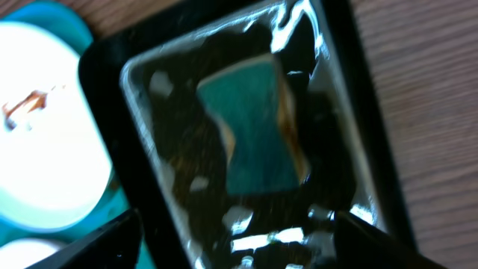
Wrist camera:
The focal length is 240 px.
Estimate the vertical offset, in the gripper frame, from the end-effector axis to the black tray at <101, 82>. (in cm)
The gripper should go 2.9 cm up.

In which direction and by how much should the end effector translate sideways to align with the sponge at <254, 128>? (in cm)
Roughly 1.2 cm right.

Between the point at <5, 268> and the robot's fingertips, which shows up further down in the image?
The point at <5, 268> is further down in the image.

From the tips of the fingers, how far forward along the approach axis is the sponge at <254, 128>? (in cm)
Around 8.5 cm to go.

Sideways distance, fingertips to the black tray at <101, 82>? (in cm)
Something like 10.7 cm left.

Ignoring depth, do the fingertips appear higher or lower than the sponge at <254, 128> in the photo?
In the photo, the fingertips appear lower than the sponge at <254, 128>.

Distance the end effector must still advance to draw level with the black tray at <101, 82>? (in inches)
Looks like 4.6 in.

